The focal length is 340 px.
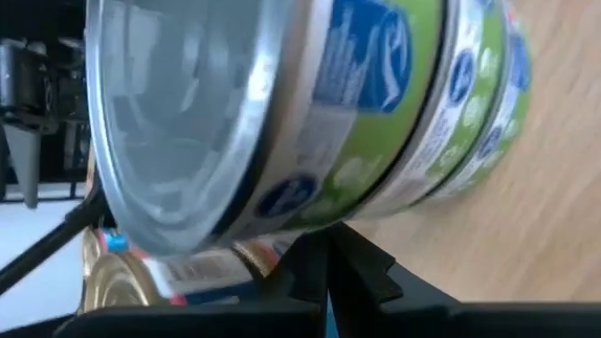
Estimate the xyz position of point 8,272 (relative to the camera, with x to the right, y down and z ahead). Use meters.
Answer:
(-0.382, 0.136, 0.435)

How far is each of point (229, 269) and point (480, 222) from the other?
0.085 m

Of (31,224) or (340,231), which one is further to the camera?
(31,224)

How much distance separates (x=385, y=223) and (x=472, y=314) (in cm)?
10.4

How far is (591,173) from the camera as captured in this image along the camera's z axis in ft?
0.300

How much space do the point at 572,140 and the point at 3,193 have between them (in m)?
2.946

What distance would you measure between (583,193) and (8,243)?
2.980m

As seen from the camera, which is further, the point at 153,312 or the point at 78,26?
the point at 78,26

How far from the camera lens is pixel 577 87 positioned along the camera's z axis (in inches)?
3.69

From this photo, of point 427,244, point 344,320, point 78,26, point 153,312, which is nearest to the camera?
point 153,312

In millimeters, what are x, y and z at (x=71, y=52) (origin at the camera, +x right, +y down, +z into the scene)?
(-369, -187, 543)

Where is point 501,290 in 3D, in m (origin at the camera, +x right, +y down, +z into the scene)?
(0.064, 0.039, 0.107)

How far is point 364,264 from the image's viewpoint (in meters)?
0.074

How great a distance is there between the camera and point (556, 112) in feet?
0.318

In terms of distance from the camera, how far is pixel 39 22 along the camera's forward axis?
629mm

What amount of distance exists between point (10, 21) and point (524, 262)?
2.701 ft

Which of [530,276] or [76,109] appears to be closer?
[530,276]

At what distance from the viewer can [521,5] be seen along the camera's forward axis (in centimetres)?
10.3

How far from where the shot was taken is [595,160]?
3.58 inches

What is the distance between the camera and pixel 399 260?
0.133m

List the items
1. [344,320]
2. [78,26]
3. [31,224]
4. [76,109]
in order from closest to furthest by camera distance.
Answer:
1. [344,320]
2. [76,109]
3. [78,26]
4. [31,224]

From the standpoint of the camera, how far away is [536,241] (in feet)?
0.329

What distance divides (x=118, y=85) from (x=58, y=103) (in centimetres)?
40.9
